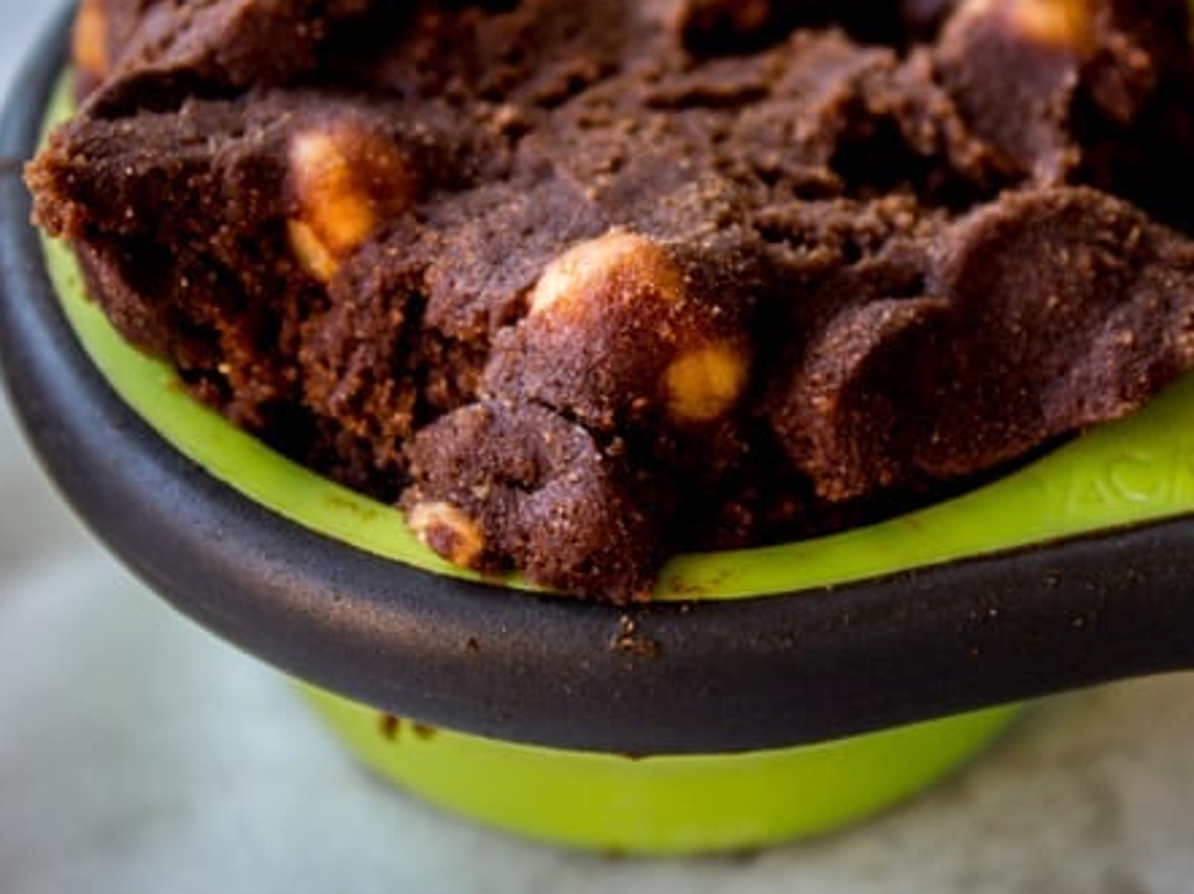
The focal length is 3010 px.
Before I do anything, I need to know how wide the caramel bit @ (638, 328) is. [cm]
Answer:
approximately 1.1 cm
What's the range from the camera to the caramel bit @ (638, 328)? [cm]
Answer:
approximately 14.2 cm
